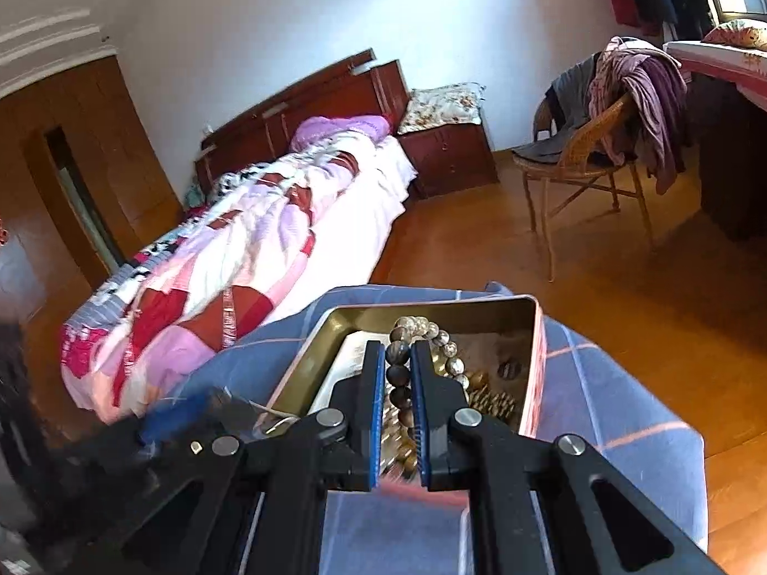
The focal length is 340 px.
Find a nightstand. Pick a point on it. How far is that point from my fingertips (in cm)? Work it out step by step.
Where the fingertips would meet: at (396, 356), depth ≈ 12.9 cm
Nightstand: at (452, 157), depth ≈ 196.6 cm
Ahead = object depth - fingertip depth = 196.6 - 12.9 = 183.7 cm
Right of the fingertips ≈ 35.4 cm
Down from the fingertips ≈ -67.2 cm
Total distance = √(ahead² + right² + down²) = √(183.7² + 35.4² + (-67.2)²) = 198.8 cm
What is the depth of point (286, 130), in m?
2.279
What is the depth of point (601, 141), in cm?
83.9
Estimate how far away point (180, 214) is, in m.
3.154
